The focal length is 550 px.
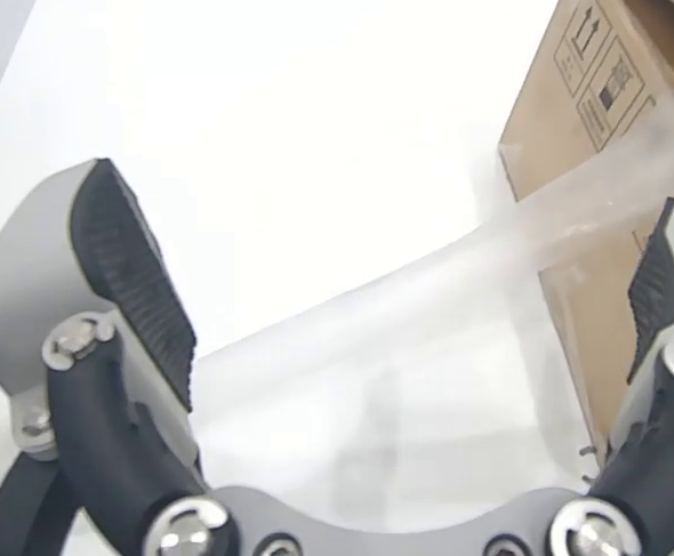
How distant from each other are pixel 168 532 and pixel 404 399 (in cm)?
24.6

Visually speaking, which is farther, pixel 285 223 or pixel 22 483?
pixel 285 223

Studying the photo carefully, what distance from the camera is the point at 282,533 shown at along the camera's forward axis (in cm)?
6.9

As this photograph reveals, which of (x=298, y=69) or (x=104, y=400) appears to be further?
(x=298, y=69)

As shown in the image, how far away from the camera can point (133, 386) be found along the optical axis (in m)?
0.088

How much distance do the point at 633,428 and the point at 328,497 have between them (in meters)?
0.223

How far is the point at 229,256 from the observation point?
1.112 feet

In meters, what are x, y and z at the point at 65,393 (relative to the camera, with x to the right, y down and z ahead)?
(-0.036, 0.015, 0.079)

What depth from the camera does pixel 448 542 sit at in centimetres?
6.4

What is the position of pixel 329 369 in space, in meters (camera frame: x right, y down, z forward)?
(-0.003, 0.049, 0.311)

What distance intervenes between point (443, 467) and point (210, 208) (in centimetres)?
20.4

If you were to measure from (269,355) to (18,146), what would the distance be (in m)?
0.225

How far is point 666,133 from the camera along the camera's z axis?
187 millimetres

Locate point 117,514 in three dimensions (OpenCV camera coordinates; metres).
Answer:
(-0.027, 0.029, 0.074)

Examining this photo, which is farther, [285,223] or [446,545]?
[285,223]

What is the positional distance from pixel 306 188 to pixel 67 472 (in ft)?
0.983

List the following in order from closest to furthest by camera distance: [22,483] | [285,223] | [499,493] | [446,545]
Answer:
[446,545]
[22,483]
[499,493]
[285,223]

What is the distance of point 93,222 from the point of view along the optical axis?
0.099 meters

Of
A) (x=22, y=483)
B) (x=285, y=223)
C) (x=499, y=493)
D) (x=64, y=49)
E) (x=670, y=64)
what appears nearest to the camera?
(x=22, y=483)

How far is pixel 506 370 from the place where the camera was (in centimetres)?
31.3

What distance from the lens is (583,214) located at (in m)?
0.203

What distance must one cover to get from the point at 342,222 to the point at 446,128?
4.54 inches

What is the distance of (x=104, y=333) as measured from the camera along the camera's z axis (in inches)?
3.40
